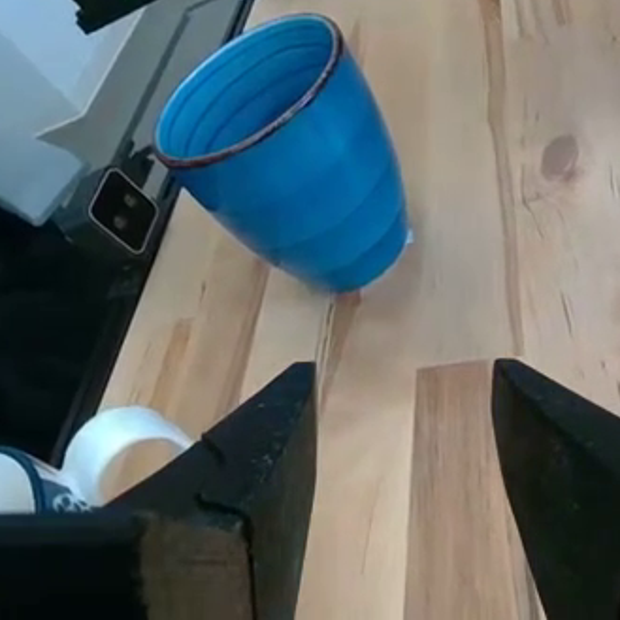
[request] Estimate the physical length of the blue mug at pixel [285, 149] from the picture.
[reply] 12.4cm
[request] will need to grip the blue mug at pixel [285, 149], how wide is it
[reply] 8.0cm
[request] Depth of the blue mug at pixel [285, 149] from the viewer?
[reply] 22.0cm
